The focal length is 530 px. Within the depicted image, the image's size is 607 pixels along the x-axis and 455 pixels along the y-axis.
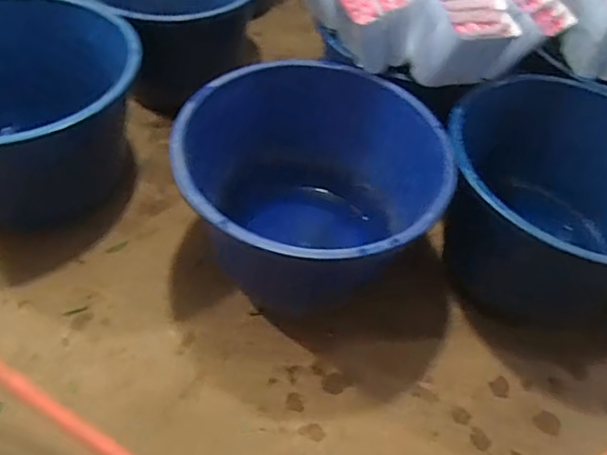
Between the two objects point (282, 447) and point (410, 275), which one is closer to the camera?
point (282, 447)

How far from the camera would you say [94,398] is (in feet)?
4.061

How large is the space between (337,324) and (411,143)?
0.529 metres

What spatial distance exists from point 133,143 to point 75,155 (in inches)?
7.51

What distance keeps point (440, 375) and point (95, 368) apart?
33.07 inches

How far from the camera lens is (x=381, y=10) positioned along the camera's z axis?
124.3 centimetres

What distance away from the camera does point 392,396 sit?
1.379m

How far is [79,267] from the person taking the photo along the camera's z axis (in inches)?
57.61

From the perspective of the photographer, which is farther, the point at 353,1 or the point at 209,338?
the point at 209,338

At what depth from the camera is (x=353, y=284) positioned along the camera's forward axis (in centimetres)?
147.1

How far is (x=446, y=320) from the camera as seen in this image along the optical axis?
4.915 feet

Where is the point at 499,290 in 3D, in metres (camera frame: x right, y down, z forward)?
(0.544, 0.169, 1.481)

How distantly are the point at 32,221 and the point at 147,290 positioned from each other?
42.6cm

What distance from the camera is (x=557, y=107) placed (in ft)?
4.678

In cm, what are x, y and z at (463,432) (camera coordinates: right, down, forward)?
(38.2, 48.3, 130.8)

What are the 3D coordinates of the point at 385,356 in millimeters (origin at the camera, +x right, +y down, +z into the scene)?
(223, 344, 1469)

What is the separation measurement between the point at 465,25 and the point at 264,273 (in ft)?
2.636

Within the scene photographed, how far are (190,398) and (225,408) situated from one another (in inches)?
3.37

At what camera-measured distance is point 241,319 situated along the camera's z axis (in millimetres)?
1431

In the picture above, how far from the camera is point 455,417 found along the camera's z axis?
1323 millimetres

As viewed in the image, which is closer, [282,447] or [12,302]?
[282,447]
